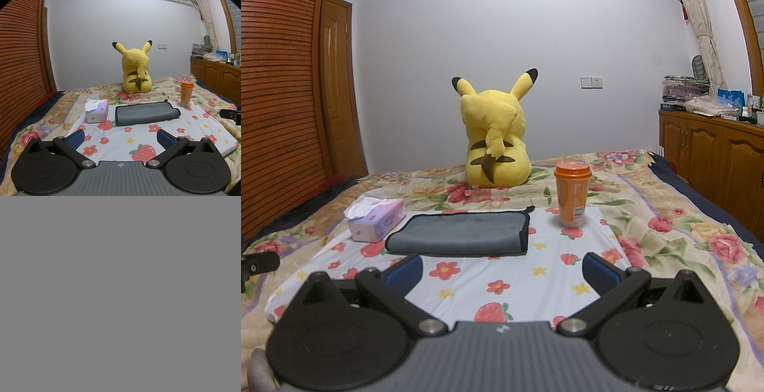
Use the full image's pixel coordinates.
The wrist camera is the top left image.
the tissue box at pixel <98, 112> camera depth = 484 mm.
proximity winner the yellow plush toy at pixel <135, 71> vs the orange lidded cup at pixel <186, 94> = The orange lidded cup.
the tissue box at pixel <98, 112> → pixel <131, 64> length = 484 mm.
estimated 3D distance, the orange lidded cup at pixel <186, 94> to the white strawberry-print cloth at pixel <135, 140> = 384 mm.
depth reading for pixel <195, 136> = 341 mm.
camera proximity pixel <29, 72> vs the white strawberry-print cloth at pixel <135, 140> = The white strawberry-print cloth at pixel <135, 140>.
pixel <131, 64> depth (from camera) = 790 mm.
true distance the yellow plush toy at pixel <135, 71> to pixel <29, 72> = 811 mm.
